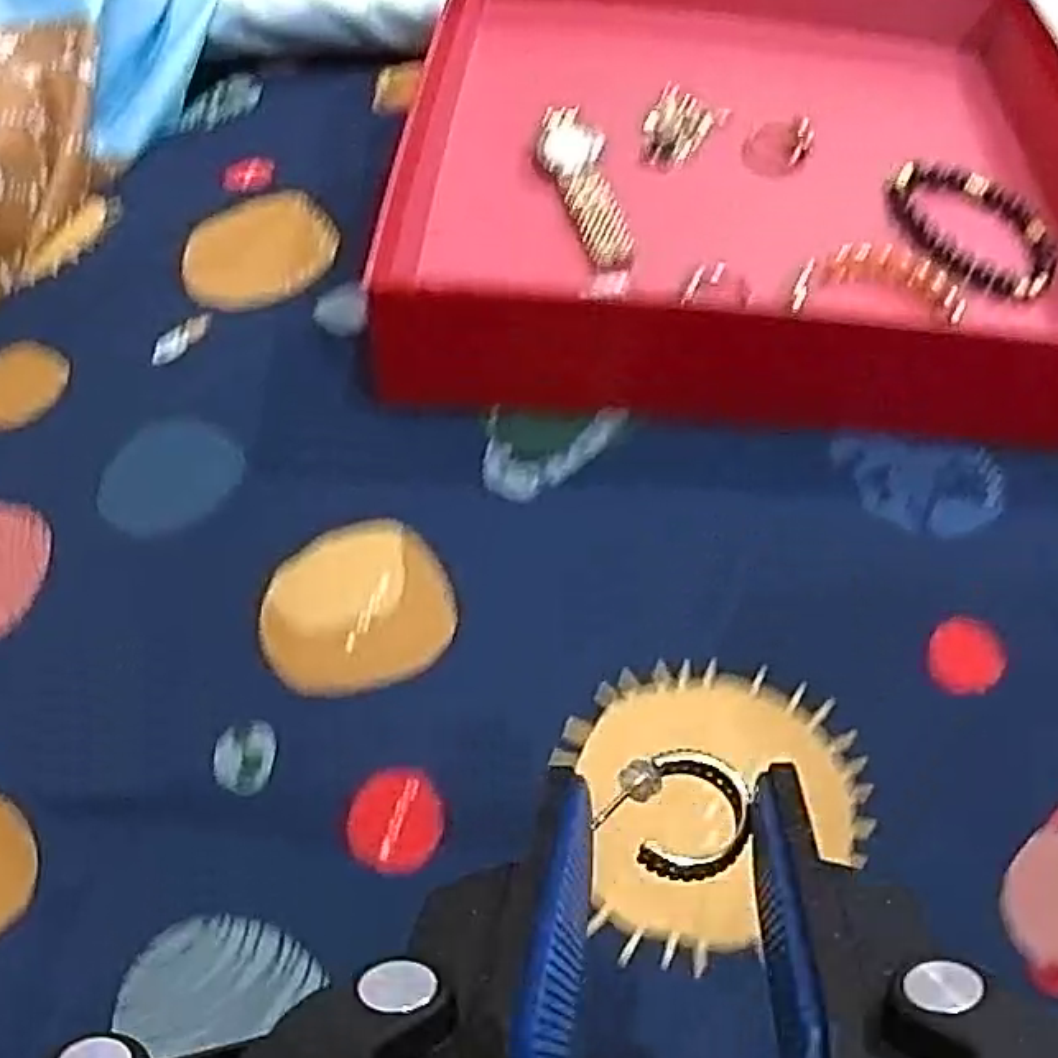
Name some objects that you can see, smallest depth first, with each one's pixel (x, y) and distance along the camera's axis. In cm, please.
ring: [909, 272]; 32.7 cm
ring: [772, 148]; 35.9 cm

